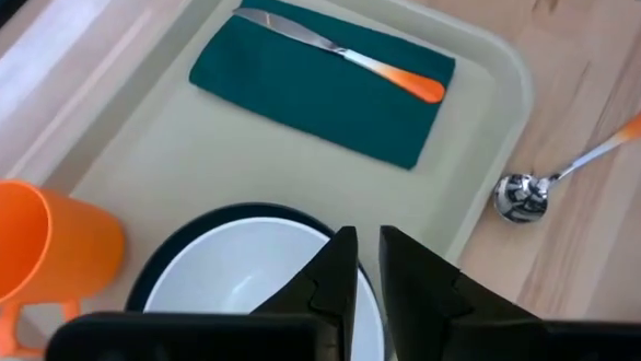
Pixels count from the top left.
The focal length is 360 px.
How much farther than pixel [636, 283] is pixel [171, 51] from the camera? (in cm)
10.9 centimetres
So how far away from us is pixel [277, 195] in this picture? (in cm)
32.0 centimetres
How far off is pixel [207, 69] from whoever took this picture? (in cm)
35.7 centimetres
